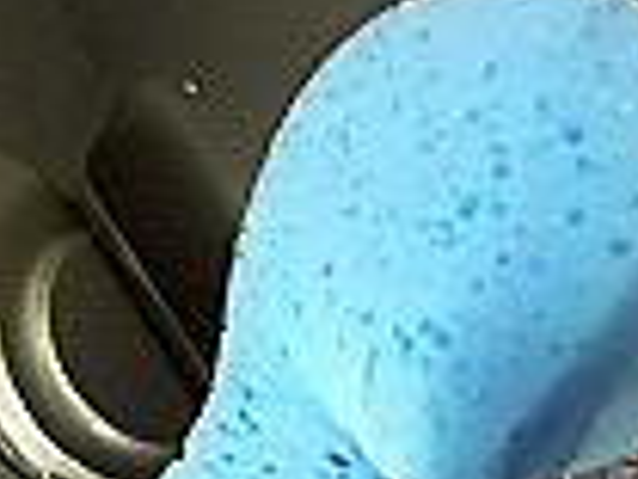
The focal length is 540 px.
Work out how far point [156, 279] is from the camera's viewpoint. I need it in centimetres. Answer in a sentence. Point [156, 279] sits 22.6 centimetres from the camera.
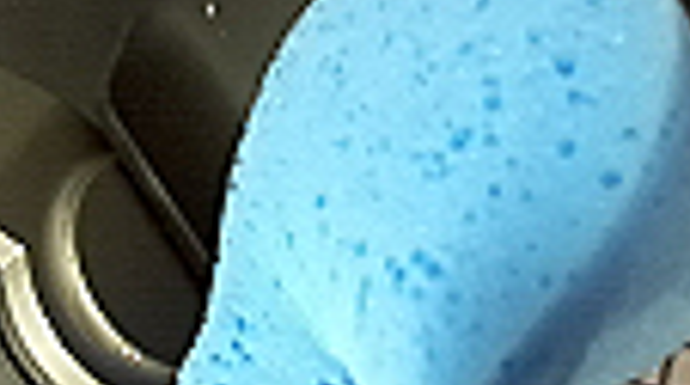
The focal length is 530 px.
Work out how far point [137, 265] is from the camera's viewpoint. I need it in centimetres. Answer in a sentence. Point [137, 265] sits 20.5 centimetres from the camera.
